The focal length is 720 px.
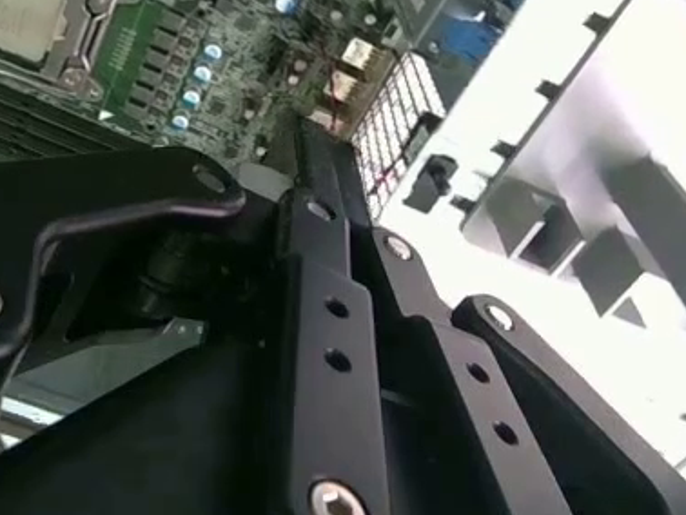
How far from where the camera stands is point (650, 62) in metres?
0.369

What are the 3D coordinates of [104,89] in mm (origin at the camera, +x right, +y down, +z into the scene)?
(-119, -84, 345)

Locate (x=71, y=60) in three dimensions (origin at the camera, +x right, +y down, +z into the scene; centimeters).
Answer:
(-13.2, -9.6, 33.2)

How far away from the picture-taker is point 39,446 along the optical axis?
0.067 meters

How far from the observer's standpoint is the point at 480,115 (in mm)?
200

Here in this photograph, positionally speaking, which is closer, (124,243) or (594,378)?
(124,243)

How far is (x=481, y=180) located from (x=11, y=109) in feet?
0.841

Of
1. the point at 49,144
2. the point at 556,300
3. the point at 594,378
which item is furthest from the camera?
the point at 594,378

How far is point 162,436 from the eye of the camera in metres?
0.075

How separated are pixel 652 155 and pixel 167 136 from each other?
10.16 inches

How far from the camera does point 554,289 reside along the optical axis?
0.462 meters

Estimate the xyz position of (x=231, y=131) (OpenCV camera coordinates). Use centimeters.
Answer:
(-5.7, -6.5, 36.4)

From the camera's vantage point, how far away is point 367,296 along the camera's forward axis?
10.5 cm

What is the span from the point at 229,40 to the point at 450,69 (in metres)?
0.153

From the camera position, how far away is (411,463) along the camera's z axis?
90 millimetres

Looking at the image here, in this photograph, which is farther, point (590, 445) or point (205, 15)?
point (205, 15)

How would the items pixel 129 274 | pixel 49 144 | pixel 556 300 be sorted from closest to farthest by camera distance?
pixel 129 274
pixel 49 144
pixel 556 300

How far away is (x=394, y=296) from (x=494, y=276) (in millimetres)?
349

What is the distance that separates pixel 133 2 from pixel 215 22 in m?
0.039

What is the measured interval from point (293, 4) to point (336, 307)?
25.2 cm

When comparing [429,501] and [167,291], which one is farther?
[167,291]

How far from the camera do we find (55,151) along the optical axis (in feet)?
1.193

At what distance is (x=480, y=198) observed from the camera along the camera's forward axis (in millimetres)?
418
